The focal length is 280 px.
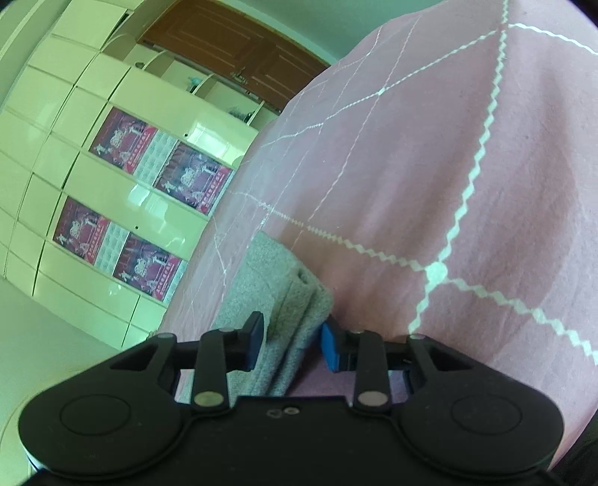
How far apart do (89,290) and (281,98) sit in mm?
2354

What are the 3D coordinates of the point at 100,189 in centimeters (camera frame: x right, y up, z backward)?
(-142.8, 48.9, -166.7)

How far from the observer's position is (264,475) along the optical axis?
0.037 metres

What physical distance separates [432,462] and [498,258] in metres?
0.083

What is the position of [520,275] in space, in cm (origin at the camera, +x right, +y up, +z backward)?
(8.3, -0.7, -7.7)

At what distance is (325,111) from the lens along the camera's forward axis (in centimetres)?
37.4

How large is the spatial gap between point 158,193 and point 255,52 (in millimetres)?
1625

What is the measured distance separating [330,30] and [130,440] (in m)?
2.829

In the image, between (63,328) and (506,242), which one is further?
(63,328)

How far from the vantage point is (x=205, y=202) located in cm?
195.3

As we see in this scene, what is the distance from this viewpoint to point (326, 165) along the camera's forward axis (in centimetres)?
28.1

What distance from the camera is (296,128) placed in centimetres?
48.5

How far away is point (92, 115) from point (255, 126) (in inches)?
52.65

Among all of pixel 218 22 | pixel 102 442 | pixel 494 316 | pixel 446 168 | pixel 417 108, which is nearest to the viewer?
pixel 102 442

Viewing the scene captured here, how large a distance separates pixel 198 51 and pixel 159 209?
1.542 m

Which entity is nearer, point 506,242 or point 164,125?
point 506,242

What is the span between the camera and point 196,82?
196.0 cm

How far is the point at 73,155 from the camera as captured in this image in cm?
152.2

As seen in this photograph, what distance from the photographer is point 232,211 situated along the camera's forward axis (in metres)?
0.661

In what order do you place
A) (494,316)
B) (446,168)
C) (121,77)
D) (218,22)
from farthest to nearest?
(218,22), (121,77), (446,168), (494,316)

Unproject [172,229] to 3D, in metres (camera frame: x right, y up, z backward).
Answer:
(-0.892, 0.190, -1.915)

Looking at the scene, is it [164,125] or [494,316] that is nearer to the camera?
[494,316]

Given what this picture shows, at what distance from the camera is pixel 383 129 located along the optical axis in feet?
0.676
